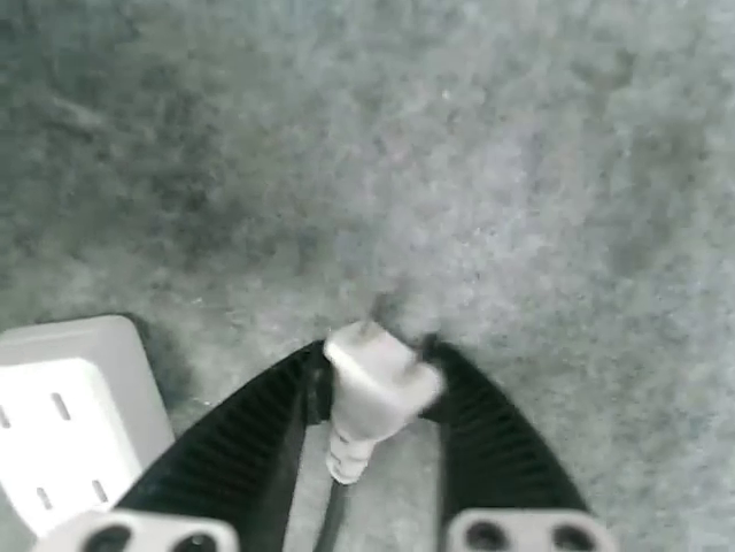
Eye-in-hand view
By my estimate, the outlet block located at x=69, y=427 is 11 centimetres from the camera.
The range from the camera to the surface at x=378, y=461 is 14 centimetres.
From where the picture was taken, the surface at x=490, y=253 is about 12 centimetres away.
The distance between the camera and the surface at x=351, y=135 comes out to 11 centimetres.
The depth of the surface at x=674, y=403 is 14 centimetres.
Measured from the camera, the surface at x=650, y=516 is 15 centimetres away.
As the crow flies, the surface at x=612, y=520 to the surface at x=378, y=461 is 7 centimetres.
